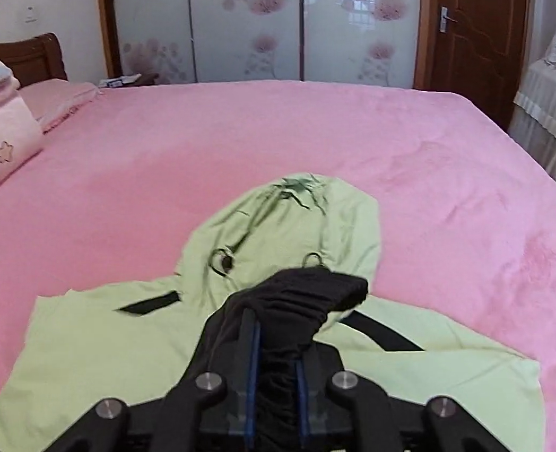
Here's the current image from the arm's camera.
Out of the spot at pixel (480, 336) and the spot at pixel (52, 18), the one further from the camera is the spot at pixel (52, 18).
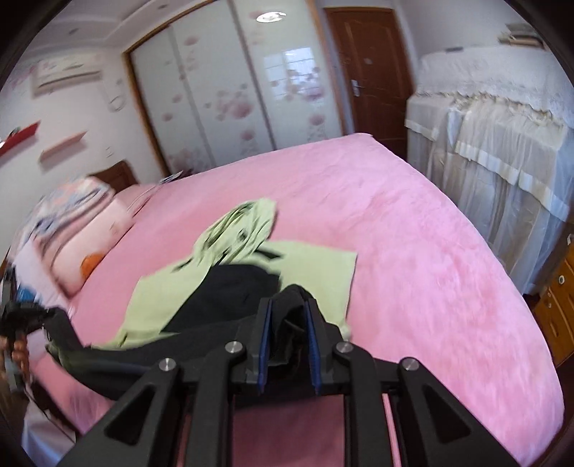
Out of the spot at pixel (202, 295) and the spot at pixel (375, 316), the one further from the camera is the spot at pixel (202, 295).
